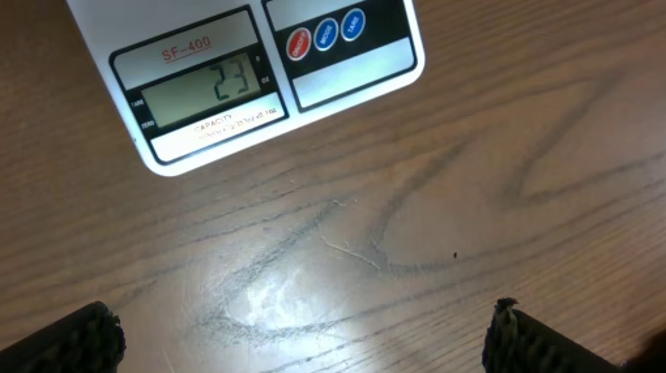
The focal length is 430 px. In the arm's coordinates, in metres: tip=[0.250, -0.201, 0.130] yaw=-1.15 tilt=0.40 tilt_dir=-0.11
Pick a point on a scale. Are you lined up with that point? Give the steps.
Scale: at (242, 51)
Spot straight below the gripper: (251, 218)
Error right in the image ≈ -0.007 m
Error up in the image ≈ 0.083 m
Image right, in the arm's axes = (cos(yaw), sin(yaw)) = (cos(-1.15), sin(-1.15)) = (0.408, -0.913)
Image up, in the arm's axes = (-sin(yaw), cos(yaw)) = (0.913, 0.408)
Move = error right × image right + error up × image up = -0.007 × (0.408, -0.913) + 0.083 × (0.913, 0.408) = (0.073, 0.040) m
Target = tip + move = (0.250, -0.201) + (0.073, 0.040) = (0.323, -0.161) m
Length of the move = √(0.073² + 0.040²) = 0.083 m
Lined up (within 0.02 m)? 0.083 ≥ 0.02, so no
